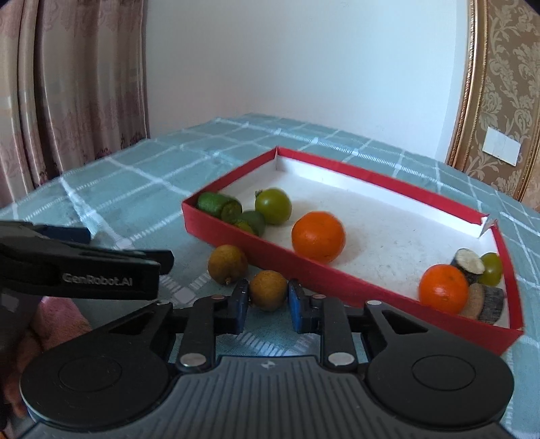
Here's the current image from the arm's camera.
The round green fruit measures 3.5 cm across.
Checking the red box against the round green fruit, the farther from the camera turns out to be the round green fruit.
